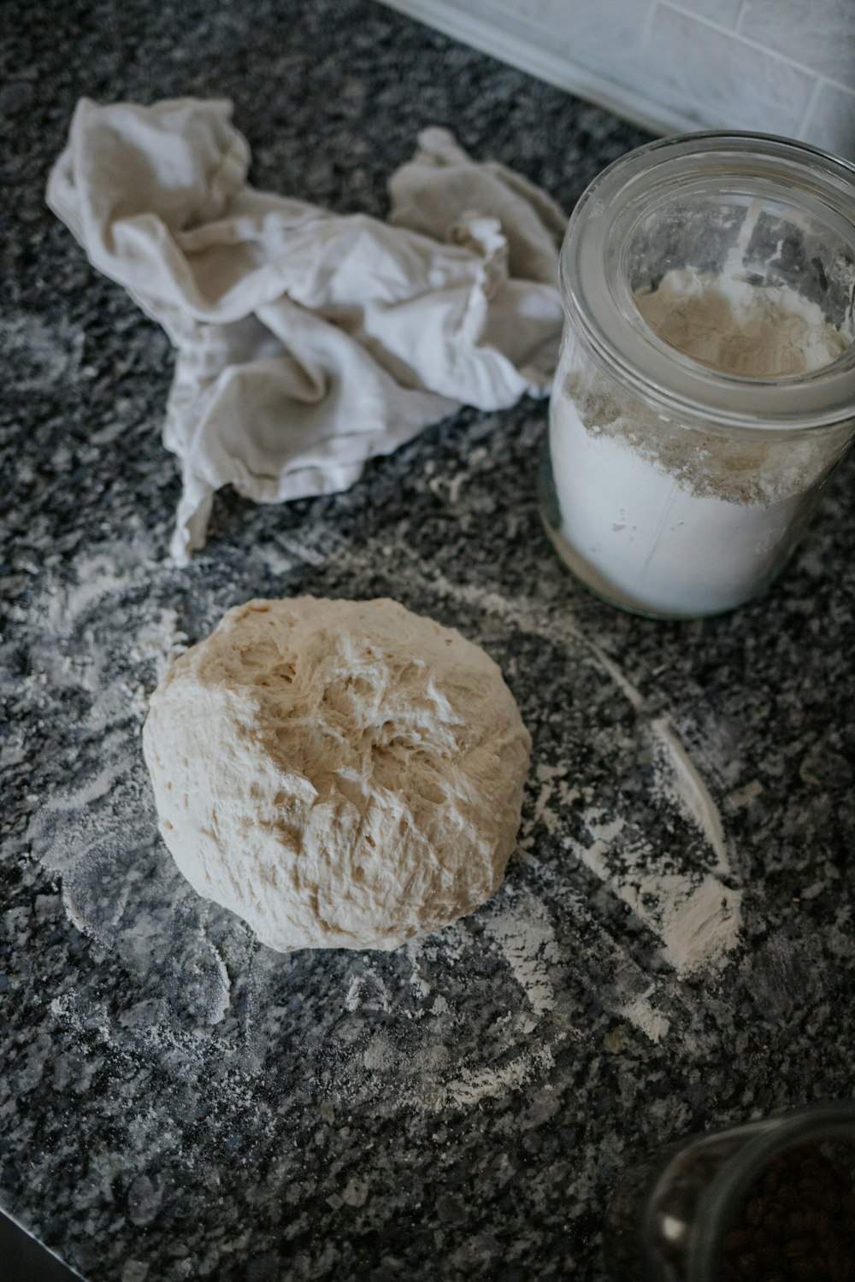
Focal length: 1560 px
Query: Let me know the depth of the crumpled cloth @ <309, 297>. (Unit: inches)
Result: 34.3 inches.
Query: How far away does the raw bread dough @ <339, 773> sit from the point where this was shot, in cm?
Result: 71.8 centimeters.
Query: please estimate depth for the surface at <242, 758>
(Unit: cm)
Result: 71.4 centimeters.
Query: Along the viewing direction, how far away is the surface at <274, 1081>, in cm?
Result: 75.2 centimeters.
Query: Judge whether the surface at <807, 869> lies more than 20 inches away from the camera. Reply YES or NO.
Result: YES.
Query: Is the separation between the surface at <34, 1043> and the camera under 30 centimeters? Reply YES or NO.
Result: NO.
